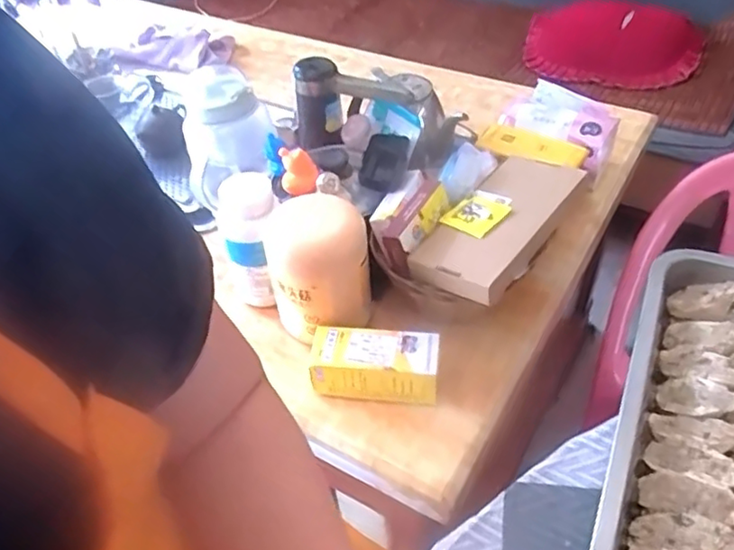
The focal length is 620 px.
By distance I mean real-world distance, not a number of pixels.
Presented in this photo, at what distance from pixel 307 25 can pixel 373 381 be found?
1589mm

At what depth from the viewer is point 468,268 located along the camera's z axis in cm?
64.0

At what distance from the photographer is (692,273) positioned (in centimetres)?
55.8

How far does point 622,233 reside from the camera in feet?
5.109

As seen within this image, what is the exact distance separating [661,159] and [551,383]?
1.826 ft

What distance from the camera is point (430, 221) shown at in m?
0.712

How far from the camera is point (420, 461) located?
2.043 ft

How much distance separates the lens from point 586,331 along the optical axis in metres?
1.405

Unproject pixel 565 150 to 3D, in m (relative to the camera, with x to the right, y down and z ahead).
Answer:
(0.264, -0.166, 0.831)

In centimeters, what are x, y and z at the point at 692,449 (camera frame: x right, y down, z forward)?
(22.6, 12.2, 43.5)

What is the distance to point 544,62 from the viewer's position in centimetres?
164.2

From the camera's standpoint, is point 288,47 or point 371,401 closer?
point 371,401

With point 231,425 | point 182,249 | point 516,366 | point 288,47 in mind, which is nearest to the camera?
point 182,249

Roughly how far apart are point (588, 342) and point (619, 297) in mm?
395

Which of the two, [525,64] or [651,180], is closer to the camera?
[651,180]

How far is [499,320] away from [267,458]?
460 mm

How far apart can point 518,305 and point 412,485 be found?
0.852 ft

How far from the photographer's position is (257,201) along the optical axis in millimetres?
698

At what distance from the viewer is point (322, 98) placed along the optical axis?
839mm

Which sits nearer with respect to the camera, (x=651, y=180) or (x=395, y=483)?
(x=395, y=483)

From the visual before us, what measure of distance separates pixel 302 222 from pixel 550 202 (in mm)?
277

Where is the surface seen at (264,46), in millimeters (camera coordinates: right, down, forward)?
(-225, -503, 1374)

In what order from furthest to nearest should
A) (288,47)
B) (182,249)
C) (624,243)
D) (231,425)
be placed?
(624,243) > (288,47) > (231,425) > (182,249)
